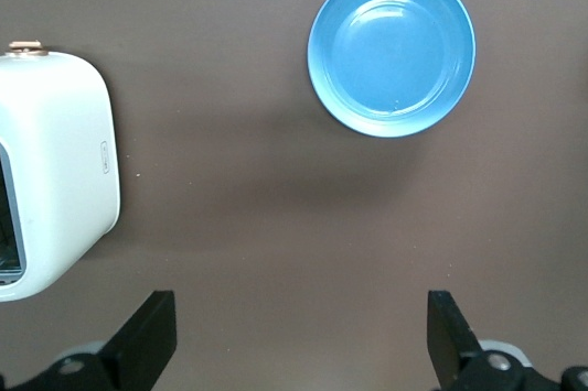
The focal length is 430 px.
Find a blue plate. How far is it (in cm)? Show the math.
Position in the image: (391, 50)
Opposite edges: (308, 52), (474, 52)
Apparent size = 474 - 308 = 166 px
Real size ≈ 19.6 cm
Distance = focal length · real size / apparent size = 430 · 19.6 / 166 = 50.8 cm
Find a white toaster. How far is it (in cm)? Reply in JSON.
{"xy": [45, 160], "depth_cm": 38.2}
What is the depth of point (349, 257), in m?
0.592
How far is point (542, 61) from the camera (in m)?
0.539
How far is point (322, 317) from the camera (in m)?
0.613
